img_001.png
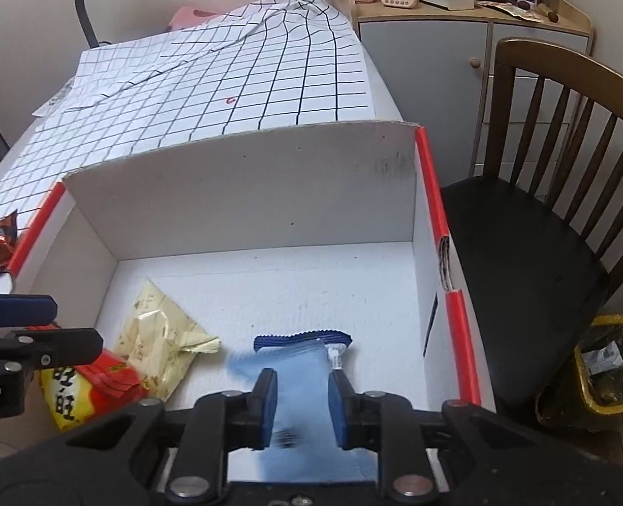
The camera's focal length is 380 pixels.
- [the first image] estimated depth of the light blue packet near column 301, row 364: 22.1 cm
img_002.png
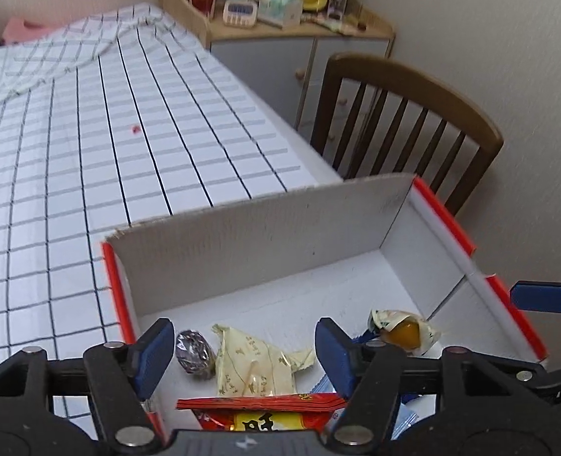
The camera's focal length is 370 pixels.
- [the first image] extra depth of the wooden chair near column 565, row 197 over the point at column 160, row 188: 43.1 cm
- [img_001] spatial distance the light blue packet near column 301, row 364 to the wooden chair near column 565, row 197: 77.2 cm
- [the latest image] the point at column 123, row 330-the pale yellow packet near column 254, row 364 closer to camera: the point at column 123, row 330
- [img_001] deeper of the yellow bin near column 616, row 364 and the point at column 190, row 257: the yellow bin near column 616, row 364
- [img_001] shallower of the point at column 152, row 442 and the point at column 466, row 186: the point at column 152, row 442
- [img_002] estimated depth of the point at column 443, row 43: 87.1 cm
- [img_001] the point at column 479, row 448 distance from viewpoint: 6.2 cm
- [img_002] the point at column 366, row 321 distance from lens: 34.9 cm
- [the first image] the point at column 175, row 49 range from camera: 75.0 cm
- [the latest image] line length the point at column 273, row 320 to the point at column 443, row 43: 92.7 cm
